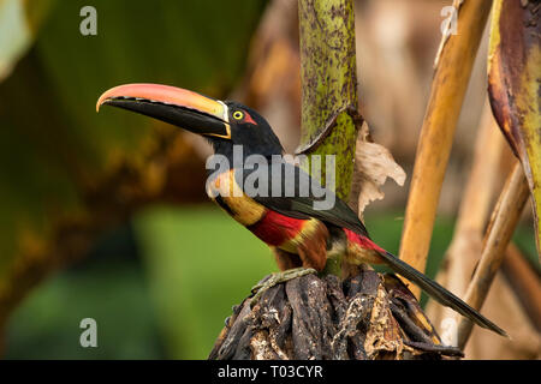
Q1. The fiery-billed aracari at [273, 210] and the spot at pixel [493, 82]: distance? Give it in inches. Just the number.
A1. 8.1

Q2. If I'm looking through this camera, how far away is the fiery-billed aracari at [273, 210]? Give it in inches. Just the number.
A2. 38.8

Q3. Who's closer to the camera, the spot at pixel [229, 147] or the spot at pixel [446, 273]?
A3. spot at pixel [229, 147]

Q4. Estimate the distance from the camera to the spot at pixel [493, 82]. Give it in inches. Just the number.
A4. 35.8

